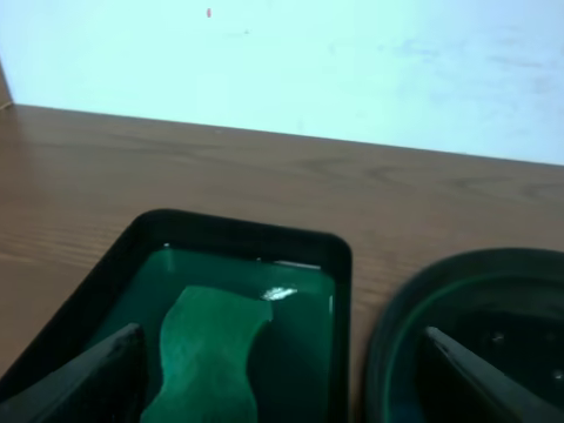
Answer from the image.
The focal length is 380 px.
Question: Estimate the camera's range to the point at (418, 282). Use meters. Digits only.
Answer: 0.319

Question: How far apart, point to point, are the point at (408, 193) and the point at (315, 401)? Use meters. Digits only.
Answer: 0.304

Question: Which one is farther, camera-wise: the point at (378, 129) or the point at (315, 401)?
Answer: point at (378, 129)

Question: Is the point at (102, 228) at less than 0.2 m from the camera? True or false?
Answer: False.

Question: what is distance of the point at (501, 221) to the camera
Use meters. Digits only.
Answer: 0.439

Question: How far is the point at (408, 193) from me, looking through this camera? Use meters. Digits only.
Answer: 0.476

Question: Tell me the distance between the camera and the point at (346, 366). Use meters. Digits only.
Answer: 0.254

